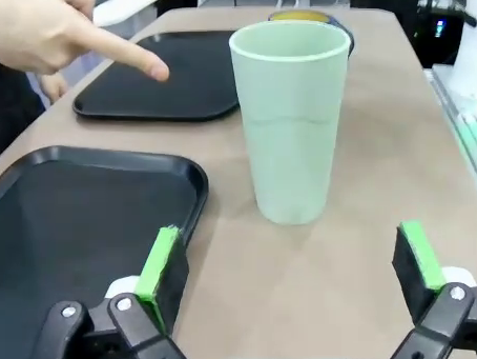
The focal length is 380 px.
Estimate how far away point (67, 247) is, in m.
0.294
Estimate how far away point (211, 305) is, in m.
0.260
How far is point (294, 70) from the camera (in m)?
0.240
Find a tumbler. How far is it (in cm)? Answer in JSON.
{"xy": [288, 122], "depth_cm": 26.5}
